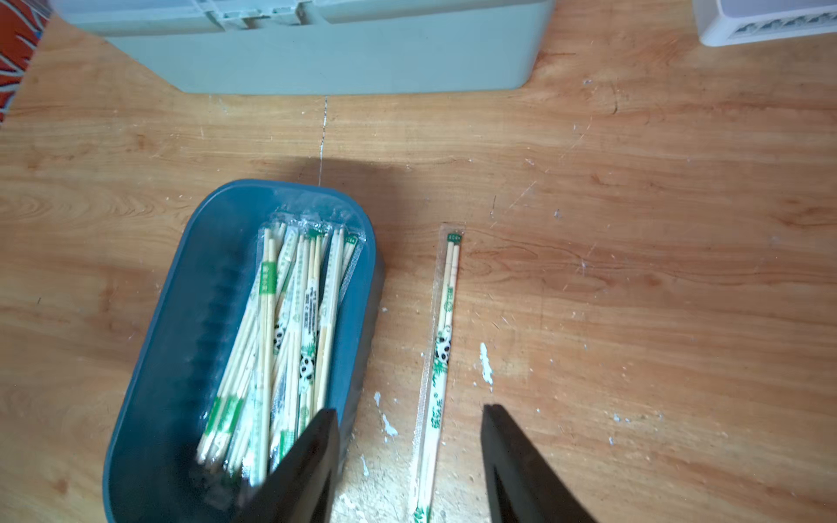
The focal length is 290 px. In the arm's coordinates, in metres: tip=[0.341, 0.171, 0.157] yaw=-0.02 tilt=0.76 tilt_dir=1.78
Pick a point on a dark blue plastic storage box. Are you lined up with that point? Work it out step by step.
Dark blue plastic storage box: at (150, 362)
Going straight down, the gripper lands at: (450, 376)
Gap right in the image ≈ -0.224 m
Gap up in the image ≈ 0.007 m
Image right, in the arm's axes = (cos(yaw), sin(yaw)) = (cos(-0.02), sin(-0.02)) = (1.000, -0.020)
Image up, in the arm's axes = (-sin(yaw), cos(yaw)) = (0.020, 1.000)
Move = gap right × image right + gap up × image up = -0.224 × (1.000, -0.020) + 0.007 × (0.020, 1.000) = (-0.224, 0.011) m
Target = tip + move = (0.341, 0.171) + (-0.224, 0.011) = (0.117, 0.182) m
Distance to move = √((-0.224)² + 0.011²) = 0.224 m
Lined up (within 0.02 m)? 0.224 ≥ 0.02, so no
